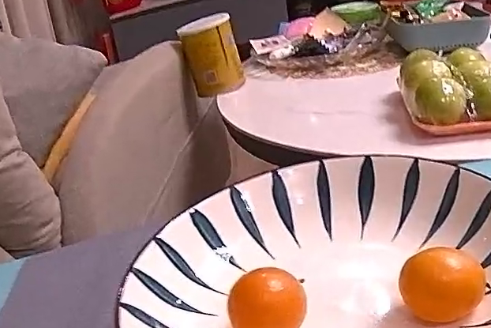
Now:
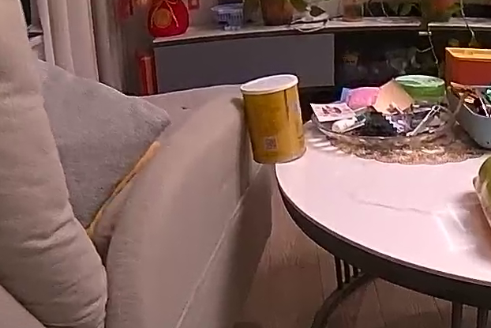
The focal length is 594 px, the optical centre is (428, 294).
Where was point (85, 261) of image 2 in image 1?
[35, 184]
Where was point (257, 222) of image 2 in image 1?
[215, 162]
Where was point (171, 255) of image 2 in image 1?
[119, 180]
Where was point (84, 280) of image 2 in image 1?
[36, 202]
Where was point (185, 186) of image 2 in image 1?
[127, 117]
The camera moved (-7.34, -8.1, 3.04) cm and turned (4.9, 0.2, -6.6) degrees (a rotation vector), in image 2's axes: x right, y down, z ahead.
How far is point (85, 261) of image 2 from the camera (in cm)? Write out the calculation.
Match in image 1: (35, 184)
Lens distortion: too large to triangulate
Estimated depth ≈ 47.2 cm
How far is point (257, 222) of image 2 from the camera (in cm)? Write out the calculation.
Match in image 1: (215, 162)
Lens distortion: too large to triangulate
Estimated depth ≈ 101.3 cm
